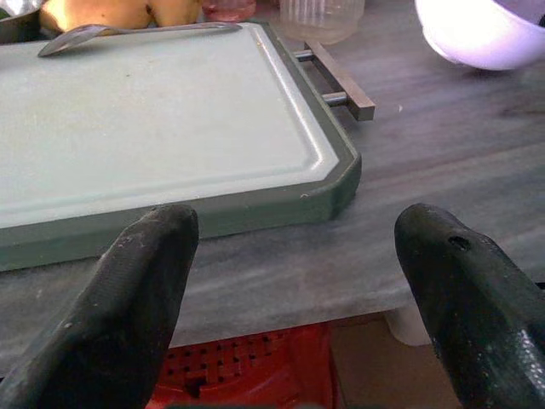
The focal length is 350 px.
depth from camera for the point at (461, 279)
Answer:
About 6.9 cm
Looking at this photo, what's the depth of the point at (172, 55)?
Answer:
About 27.7 cm
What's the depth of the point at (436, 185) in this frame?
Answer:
About 17.5 cm
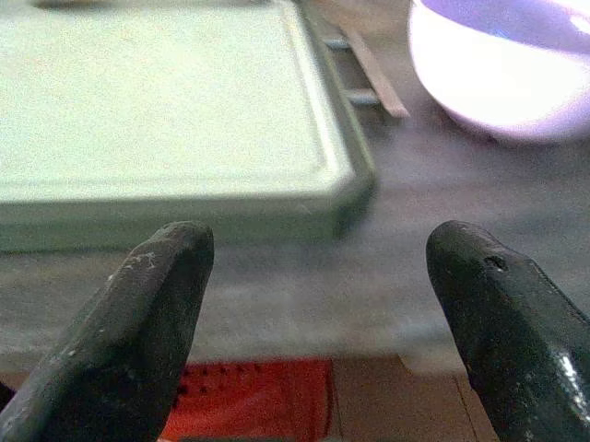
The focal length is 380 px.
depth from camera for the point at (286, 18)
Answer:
About 29.4 cm
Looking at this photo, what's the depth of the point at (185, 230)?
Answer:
About 8.9 cm
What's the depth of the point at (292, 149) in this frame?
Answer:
About 16.6 cm
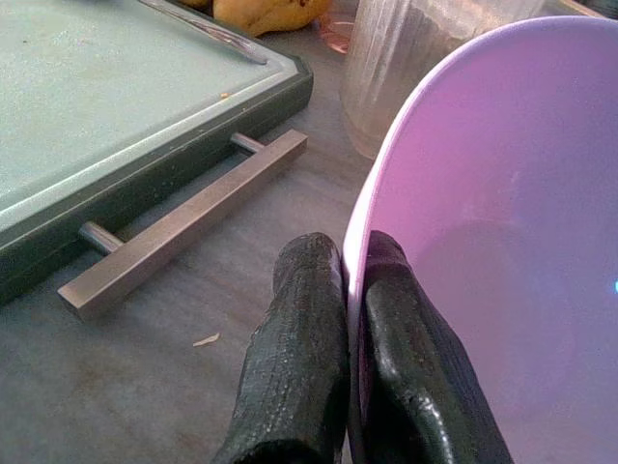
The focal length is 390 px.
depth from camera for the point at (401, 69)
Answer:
About 20.3 cm
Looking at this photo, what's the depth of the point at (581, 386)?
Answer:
About 14.0 cm
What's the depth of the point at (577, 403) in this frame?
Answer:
About 13.8 cm
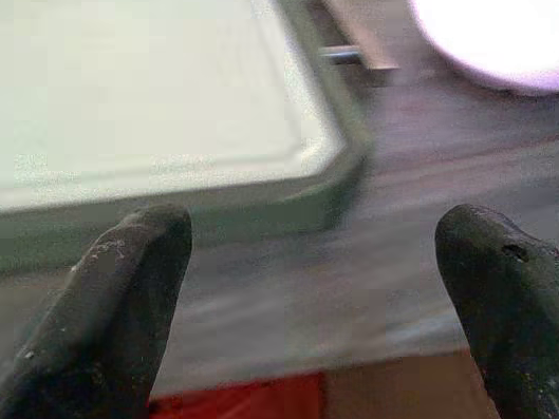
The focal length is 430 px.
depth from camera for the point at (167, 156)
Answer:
About 13.7 cm
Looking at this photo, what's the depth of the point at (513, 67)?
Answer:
About 18.7 cm
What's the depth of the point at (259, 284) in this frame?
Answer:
About 13.1 cm
